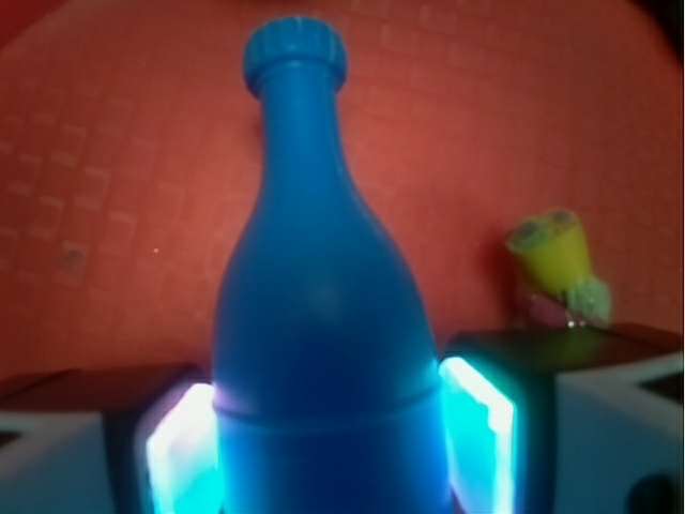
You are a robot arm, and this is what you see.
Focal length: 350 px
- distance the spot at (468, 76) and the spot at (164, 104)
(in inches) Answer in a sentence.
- It comes to 3.4 inches.
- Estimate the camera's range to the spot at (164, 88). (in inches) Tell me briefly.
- 3.7 inches from the camera.
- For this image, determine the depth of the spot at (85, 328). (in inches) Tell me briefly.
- Looks like 3.4 inches.
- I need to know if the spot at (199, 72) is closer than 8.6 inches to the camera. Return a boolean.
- True
